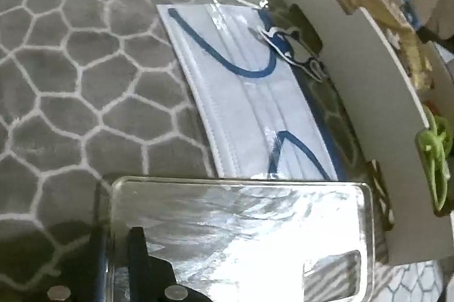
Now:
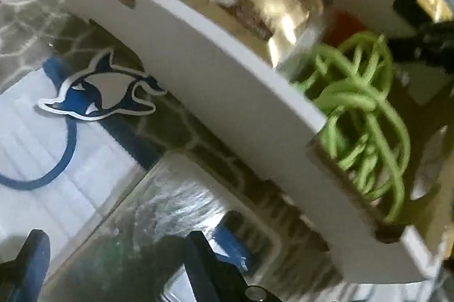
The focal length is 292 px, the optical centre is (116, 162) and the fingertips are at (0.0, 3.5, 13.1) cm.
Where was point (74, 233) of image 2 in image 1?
[263, 122]
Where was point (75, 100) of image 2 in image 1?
[278, 42]
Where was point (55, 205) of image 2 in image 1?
[253, 95]
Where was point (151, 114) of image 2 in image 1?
[318, 82]
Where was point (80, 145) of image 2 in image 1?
[277, 70]
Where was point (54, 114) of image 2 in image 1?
[264, 41]
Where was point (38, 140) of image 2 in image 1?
[249, 49]
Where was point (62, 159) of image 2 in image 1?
[264, 70]
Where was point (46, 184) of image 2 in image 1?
[249, 77]
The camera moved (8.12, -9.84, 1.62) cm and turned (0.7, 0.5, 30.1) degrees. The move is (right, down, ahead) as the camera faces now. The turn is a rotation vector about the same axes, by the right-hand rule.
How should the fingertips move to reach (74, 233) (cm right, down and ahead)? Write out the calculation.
Same point in image 1: (263, 122)
Lens distortion: too large to triangulate
Depth ≈ 14.1 cm
Right of the camera = (x - centre x) × depth / focal length = (74 - 116) × 14.1 / 292 = -2.0 cm
Down from the camera = (y - centre y) × depth / focal length = (233 - 162) × 14.1 / 292 = 3.4 cm
Offset = (right, down, depth) - fingertips = (-2.0, 3.4, 14.1) - (0.0, 3.5, 13.1) = (-2.0, -0.1, 1.0) cm
Is that point where the fingertips would close? maybe
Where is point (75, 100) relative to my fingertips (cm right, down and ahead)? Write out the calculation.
Same point in image 1: (278, 42)
Lens distortion: too large to triangulate
Depth ≈ 16.6 cm
Right of the camera = (x - centre x) × depth / focal length = (75 - 116) × 16.6 / 292 = -2.3 cm
Down from the camera = (y - centre y) × depth / focal length = (100 - 162) × 16.6 / 292 = -3.5 cm
Offset = (right, down, depth) - fingertips = (-2.3, -3.5, 16.6) - (0.0, 3.5, 13.1) = (-2.3, -7.0, 3.5) cm
Is that point where the fingertips would close? no
